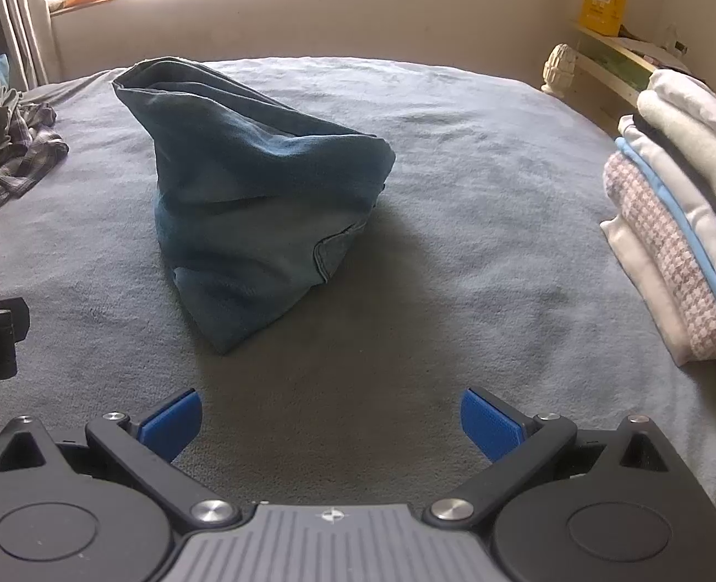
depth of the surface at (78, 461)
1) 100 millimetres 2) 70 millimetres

2

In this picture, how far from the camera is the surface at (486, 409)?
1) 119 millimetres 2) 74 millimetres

1

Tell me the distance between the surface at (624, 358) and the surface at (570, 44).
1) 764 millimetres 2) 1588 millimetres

2

